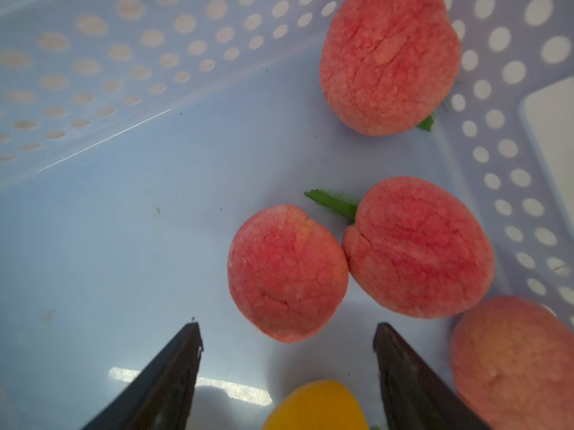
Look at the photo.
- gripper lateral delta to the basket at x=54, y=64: Left: 86 millimeters
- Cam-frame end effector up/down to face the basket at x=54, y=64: Up
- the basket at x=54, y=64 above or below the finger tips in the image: Above
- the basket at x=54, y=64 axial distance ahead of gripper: 39 millimeters
